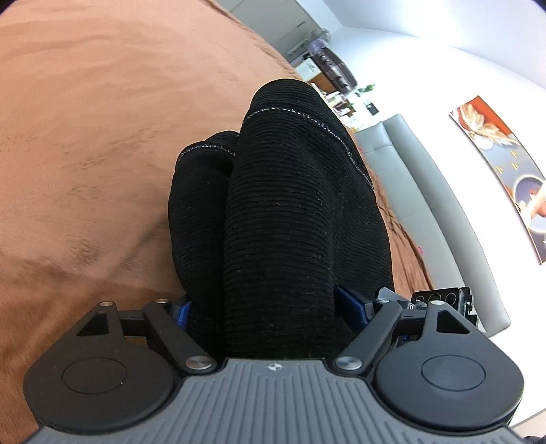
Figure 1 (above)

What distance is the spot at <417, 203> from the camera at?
146.5 centimeters
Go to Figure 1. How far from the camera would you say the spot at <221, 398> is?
5.3 centimeters
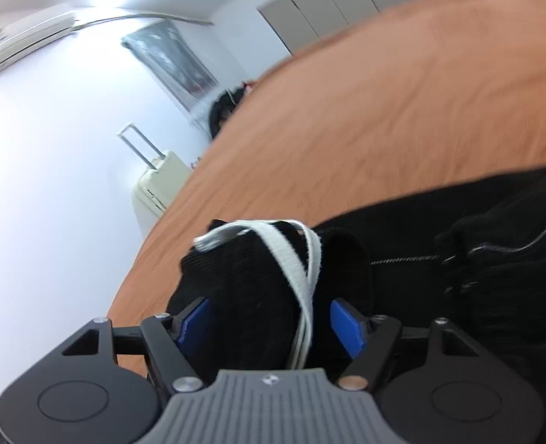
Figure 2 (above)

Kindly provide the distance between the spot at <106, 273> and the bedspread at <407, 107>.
162.3 centimeters
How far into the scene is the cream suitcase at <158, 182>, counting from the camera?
169.1 centimeters
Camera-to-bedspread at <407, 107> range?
37.4 centimeters
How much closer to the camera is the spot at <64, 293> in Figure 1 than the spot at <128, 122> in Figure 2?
167.9 centimeters
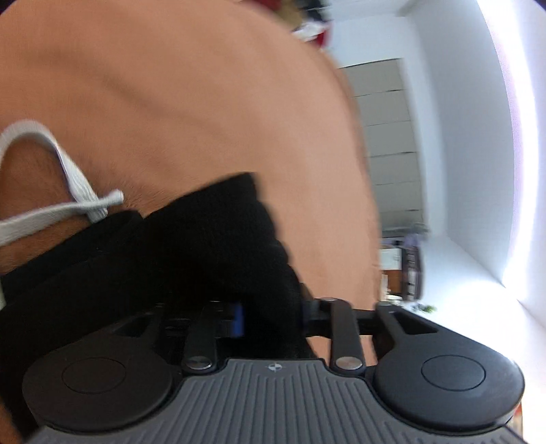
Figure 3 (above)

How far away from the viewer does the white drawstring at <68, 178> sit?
9.8 centimeters
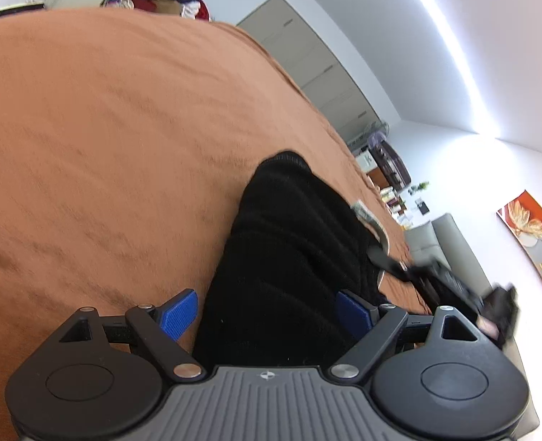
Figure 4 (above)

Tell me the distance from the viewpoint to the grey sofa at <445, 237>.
172.3 centimeters
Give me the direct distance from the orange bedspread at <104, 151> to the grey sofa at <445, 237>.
212.2 centimeters
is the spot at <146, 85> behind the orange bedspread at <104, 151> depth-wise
yes
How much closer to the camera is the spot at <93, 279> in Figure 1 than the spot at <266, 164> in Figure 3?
15.9 centimeters
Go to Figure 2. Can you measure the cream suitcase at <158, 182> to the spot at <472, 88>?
171.8 centimeters
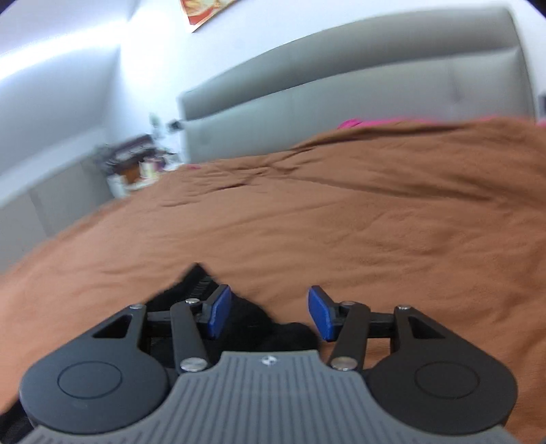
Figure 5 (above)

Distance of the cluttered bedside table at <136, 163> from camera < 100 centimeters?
no
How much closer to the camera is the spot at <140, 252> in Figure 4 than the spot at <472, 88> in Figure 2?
15.0 centimeters
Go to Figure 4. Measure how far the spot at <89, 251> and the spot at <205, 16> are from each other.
306.3 centimeters
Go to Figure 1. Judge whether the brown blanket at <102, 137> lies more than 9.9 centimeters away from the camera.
yes
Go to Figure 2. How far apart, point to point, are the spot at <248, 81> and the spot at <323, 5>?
134.1 centimeters
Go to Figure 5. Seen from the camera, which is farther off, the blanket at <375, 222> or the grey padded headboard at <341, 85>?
the grey padded headboard
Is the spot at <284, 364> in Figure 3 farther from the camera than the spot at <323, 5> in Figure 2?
no
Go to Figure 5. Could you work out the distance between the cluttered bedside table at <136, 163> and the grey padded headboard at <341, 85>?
180.0 centimeters
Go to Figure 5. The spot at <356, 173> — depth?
42.8 centimeters
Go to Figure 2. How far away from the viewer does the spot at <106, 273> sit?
140.7 centimeters
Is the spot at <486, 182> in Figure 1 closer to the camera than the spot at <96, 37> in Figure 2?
yes
